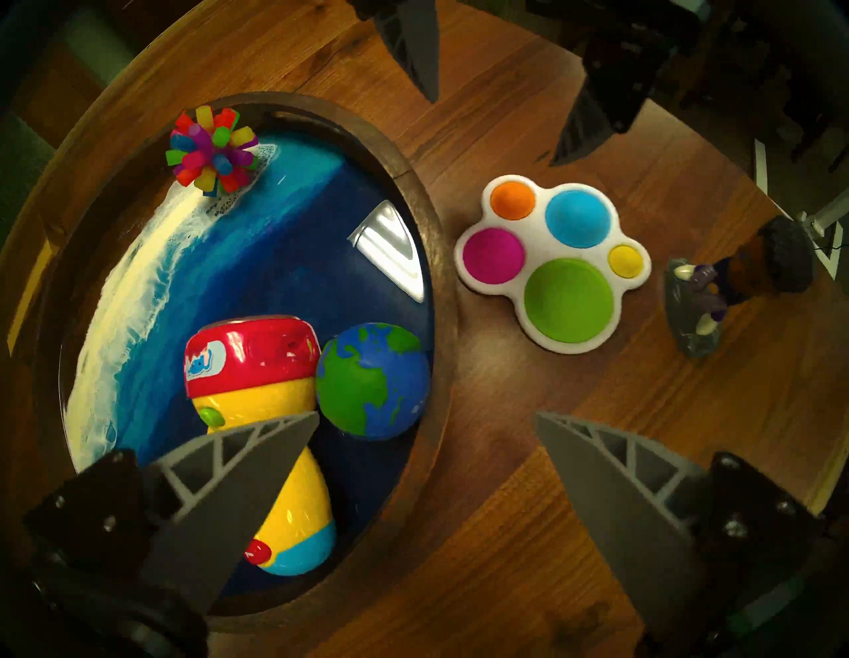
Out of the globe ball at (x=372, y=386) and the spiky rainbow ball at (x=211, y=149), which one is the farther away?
spiky rainbow ball
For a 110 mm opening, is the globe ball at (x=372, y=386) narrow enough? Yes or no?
yes
